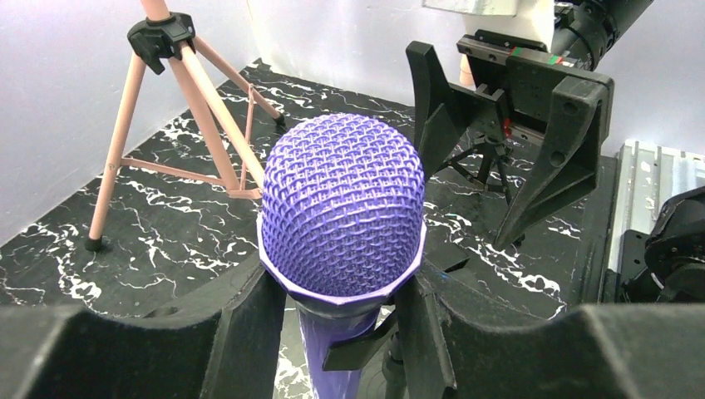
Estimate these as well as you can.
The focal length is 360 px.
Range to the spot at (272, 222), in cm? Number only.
9
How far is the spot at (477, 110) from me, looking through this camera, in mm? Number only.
288
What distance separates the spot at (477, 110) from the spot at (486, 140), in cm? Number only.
17
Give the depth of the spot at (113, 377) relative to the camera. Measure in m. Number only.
0.03
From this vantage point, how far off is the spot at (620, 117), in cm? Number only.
54
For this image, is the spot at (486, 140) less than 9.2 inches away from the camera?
Nope
